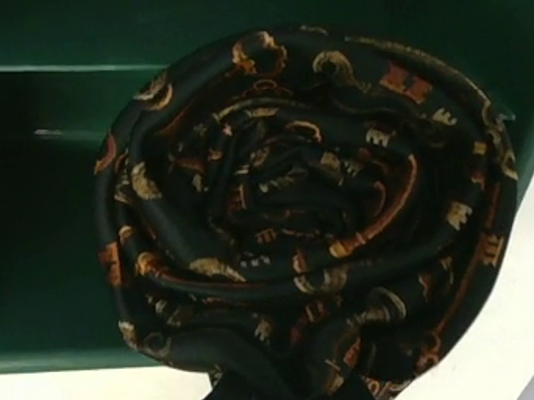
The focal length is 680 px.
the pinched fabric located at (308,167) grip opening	2.9 inches.
